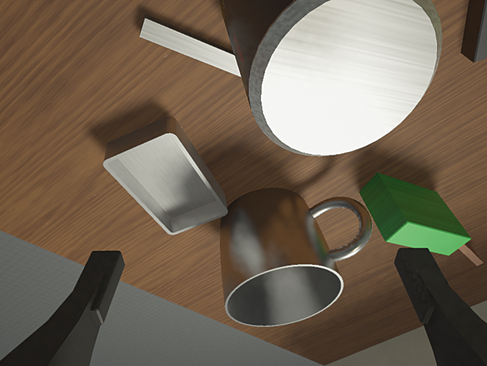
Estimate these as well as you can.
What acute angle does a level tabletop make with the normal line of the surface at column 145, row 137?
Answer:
0 deg
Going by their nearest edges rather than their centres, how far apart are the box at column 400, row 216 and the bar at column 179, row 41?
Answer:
16.3 cm
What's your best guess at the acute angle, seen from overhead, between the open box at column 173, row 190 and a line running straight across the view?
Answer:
68 deg
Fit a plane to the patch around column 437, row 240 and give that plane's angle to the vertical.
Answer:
90 deg
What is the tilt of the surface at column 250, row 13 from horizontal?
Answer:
90 deg
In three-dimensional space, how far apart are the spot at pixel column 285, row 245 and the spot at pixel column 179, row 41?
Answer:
16.1 cm
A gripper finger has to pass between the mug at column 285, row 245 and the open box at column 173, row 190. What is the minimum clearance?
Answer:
0.8 cm
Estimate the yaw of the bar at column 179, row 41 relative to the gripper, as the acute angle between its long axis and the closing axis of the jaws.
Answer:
28 deg
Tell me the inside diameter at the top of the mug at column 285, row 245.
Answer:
9.5 cm
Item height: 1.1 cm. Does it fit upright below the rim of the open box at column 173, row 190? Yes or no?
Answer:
yes
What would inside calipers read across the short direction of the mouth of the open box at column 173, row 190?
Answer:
5.2 cm
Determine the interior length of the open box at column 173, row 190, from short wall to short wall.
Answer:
9.3 cm
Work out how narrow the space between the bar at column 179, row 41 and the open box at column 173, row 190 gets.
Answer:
5.0 cm
